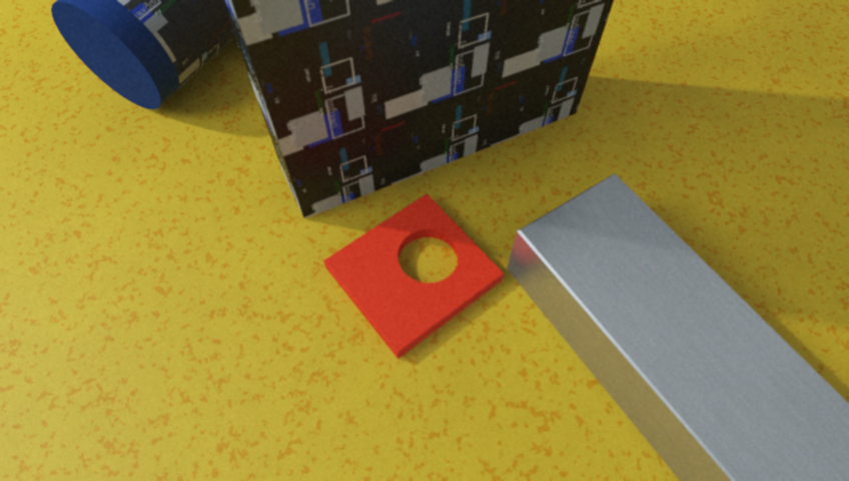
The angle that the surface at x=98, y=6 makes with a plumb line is 75 degrees.
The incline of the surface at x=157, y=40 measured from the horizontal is 63 degrees.
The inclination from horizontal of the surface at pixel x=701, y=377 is 0 degrees.
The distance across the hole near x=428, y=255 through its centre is 30 millimeters.
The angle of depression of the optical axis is 60 degrees.
